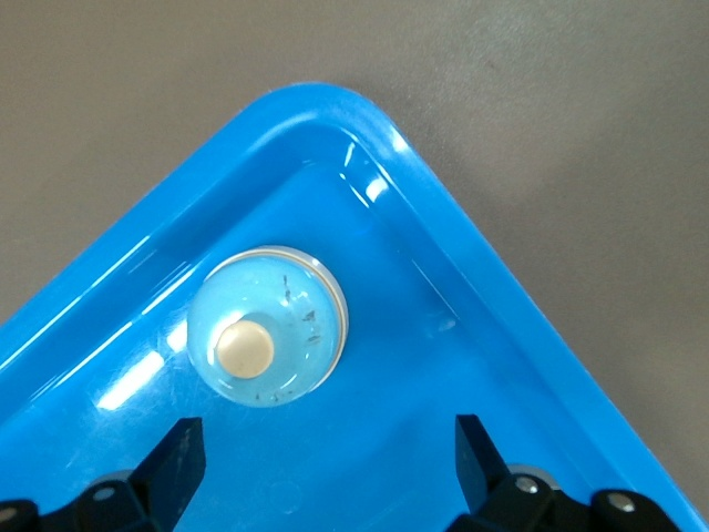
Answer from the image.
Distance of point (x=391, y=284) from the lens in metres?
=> 0.184
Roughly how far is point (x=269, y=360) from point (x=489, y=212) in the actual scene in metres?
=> 0.108
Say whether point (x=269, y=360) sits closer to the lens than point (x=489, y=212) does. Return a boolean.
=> True
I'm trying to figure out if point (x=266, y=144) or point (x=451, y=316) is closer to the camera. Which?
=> point (x=266, y=144)
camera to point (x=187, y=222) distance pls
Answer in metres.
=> 0.160
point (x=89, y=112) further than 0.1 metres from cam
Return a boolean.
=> True
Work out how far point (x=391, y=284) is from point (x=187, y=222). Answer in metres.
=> 0.085
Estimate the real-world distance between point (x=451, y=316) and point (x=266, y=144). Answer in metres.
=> 0.103
